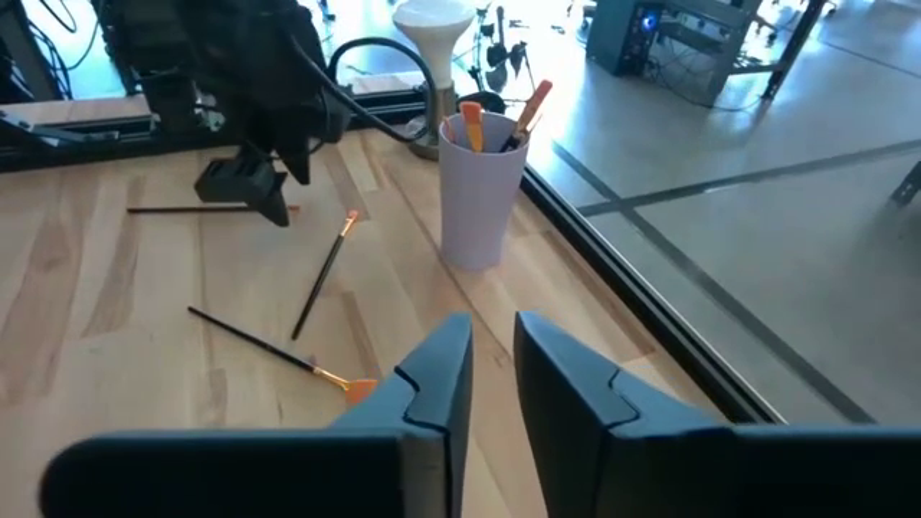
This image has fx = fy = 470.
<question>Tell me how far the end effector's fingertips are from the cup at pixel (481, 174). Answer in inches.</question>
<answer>10.9 inches.</answer>
